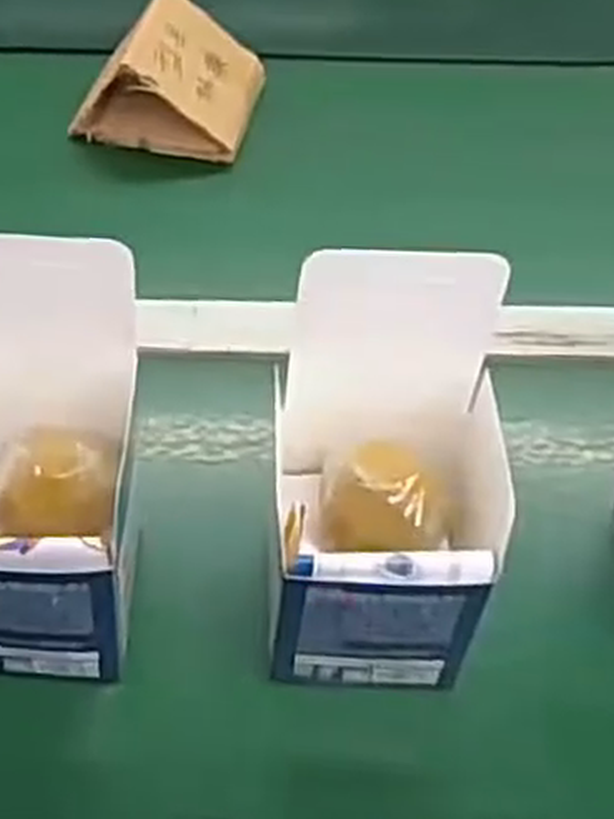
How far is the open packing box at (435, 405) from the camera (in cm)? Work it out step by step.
Edge pixels: (397, 249), (386, 686)
Real size ≈ 17.7 cm
Apparent size = √((397 - 386)² + (686 - 249)²) = 437 px
Focal length ≈ 1080 px
Distance from the camera = focal length × real size / apparent size = 1080 × 17.7 / 437 = 43.7 cm
